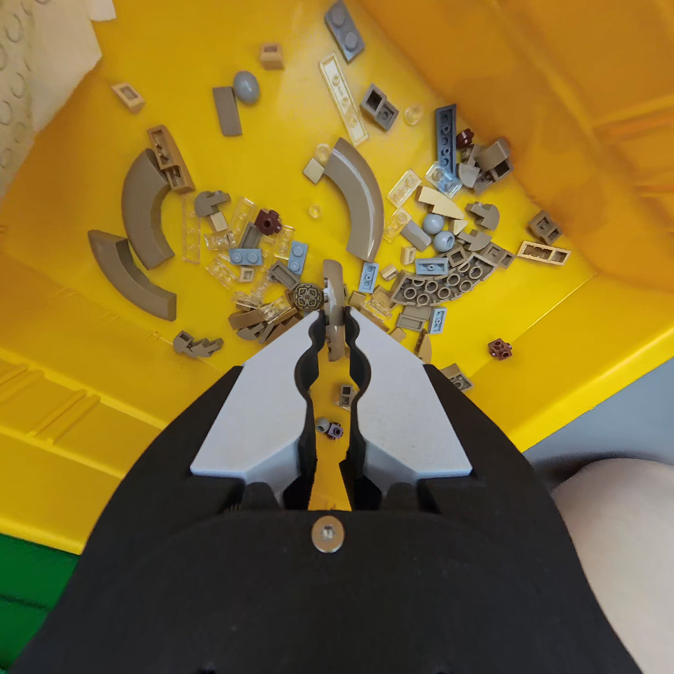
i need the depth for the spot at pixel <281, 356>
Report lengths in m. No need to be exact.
About 0.10 m from the camera.
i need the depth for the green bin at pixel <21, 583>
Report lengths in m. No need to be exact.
About 0.16 m from the camera.
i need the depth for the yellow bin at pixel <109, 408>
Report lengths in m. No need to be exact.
About 0.13 m from the camera.
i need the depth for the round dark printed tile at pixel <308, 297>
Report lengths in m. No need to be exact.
About 0.15 m from the camera.
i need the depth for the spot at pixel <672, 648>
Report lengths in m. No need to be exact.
About 0.14 m from the camera.
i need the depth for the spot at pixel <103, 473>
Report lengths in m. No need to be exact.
About 0.11 m from the camera.
